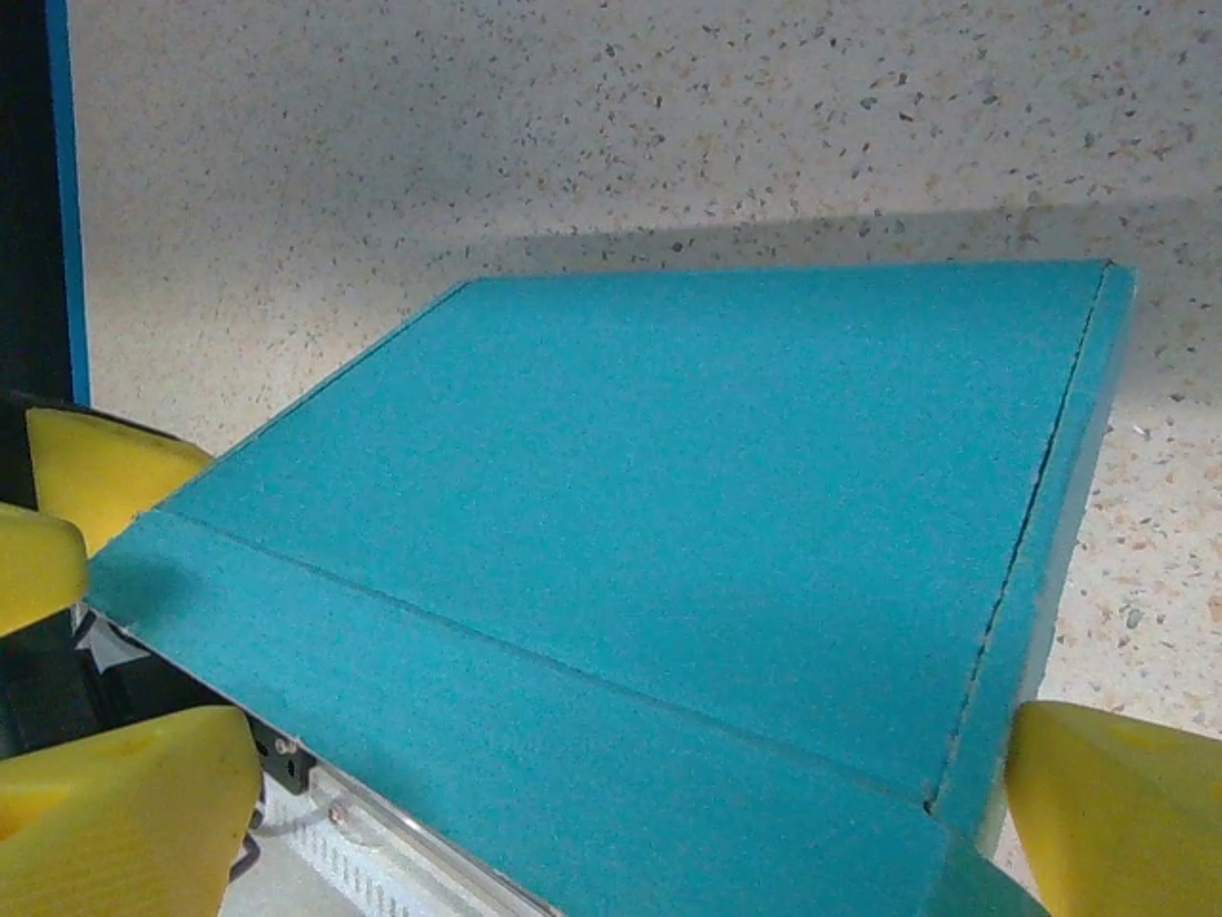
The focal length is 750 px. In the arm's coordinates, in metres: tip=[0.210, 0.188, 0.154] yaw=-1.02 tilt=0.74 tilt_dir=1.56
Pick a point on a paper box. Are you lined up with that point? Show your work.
Paper box: pixel (669, 497)
Going straight down, the gripper lands at: (624, 743)
Error right in the picture ~ -0.018 m, ignoring height (the point only appears right of the landing spot because of the viewpoint)
Error up in the picture ~ 0.026 m
Picture right, in the arm's axes = (cos(yaw), sin(yaw)) = (cos(-1.02), sin(-1.02)) = (0.523, -0.852)
Picture up, in the arm's axes = (-sin(yaw), cos(yaw)) = (0.852, 0.523)
Move = error right * picture right + error up * picture up = -0.018 * (0.523, -0.852) + 0.026 * (0.852, 0.523) = (0.013, 0.029) m
Goal = tip + move = (0.210, 0.188) + (0.013, 0.029) = (0.223, 0.217) m
Distance to move = sqrt(0.013**2 + 0.029**2) = 0.032 m
Lined up (within 0.02 m)? 0.032 >= 0.02, so no
